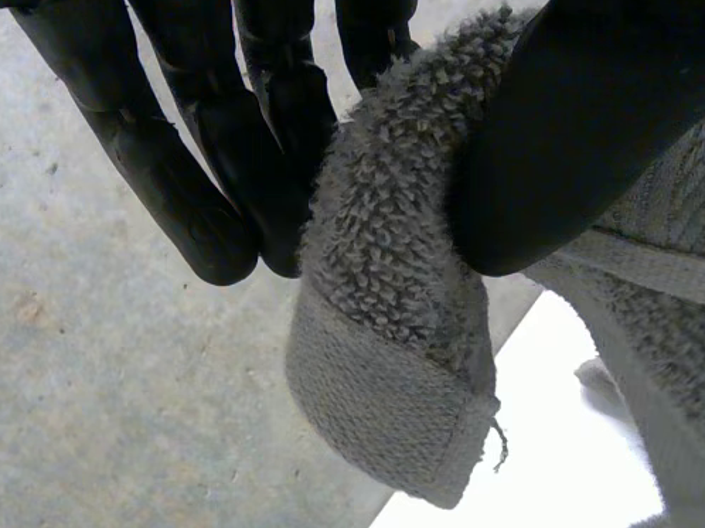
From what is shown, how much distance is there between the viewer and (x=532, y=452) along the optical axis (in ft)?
1.622

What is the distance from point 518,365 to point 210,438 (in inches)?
13.31

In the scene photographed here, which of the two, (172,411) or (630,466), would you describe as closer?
(630,466)

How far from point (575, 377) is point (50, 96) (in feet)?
1.902

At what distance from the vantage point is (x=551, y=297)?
0.658 metres

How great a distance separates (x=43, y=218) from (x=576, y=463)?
53.7cm

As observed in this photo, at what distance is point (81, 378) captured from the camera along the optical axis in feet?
1.768

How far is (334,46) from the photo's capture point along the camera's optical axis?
2.106 ft

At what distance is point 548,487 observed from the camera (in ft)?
1.484

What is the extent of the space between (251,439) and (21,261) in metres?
0.286

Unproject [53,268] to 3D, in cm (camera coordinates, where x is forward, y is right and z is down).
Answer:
(54.0, -29.2, 0.4)

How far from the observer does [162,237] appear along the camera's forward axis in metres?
0.568

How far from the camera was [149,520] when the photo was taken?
0.543m

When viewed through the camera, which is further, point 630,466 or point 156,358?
point 156,358

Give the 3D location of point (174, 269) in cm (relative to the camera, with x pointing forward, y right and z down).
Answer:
(57.0, -18.2, 0.6)

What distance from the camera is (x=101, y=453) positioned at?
0.538m

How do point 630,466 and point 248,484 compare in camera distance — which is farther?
point 248,484

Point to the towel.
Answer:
(390, 350)
